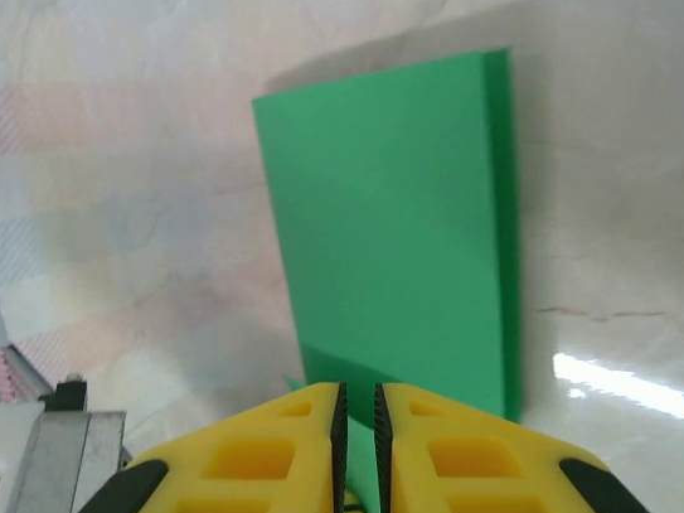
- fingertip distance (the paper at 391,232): 62 millimeters
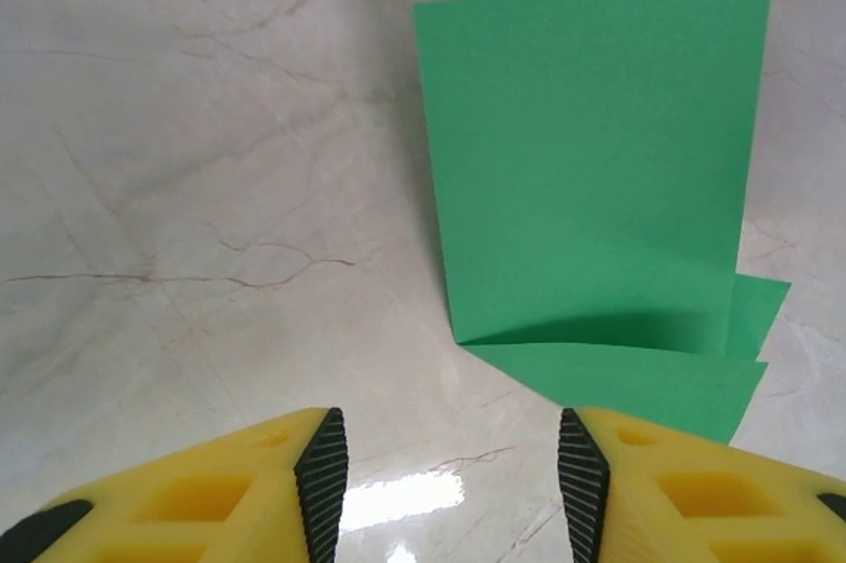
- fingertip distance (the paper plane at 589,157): 98 millimeters
